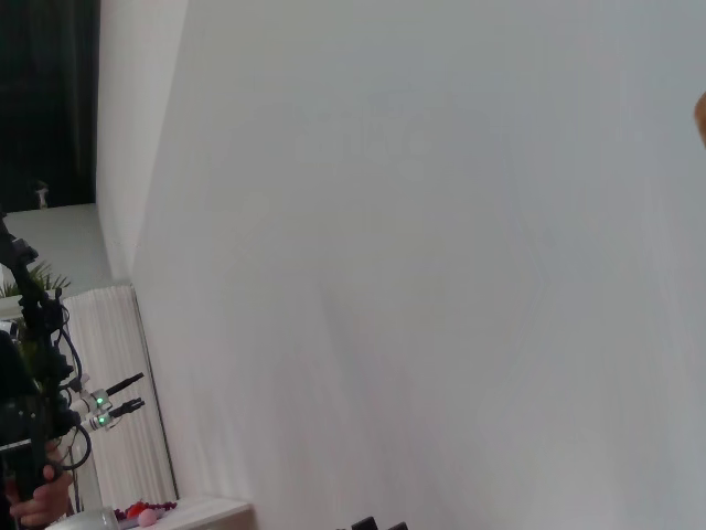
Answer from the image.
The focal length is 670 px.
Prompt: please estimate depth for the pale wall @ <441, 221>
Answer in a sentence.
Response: I'd estimate 84.8 centimetres.

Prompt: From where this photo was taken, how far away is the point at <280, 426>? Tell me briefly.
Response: Maybe 159.4 centimetres.

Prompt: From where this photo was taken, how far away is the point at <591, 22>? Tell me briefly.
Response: 59.5 centimetres from the camera.

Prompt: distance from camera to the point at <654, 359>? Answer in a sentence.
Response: That's 58.7 centimetres.

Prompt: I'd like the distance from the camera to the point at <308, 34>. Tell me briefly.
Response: Approximately 111.6 centimetres.

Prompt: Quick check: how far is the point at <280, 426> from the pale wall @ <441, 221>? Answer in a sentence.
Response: I'd say 91.4 centimetres.

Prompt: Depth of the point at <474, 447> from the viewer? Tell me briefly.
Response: Depth: 86.1 centimetres.

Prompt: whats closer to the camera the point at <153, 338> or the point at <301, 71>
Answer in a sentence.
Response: I'd say the point at <301, 71>.

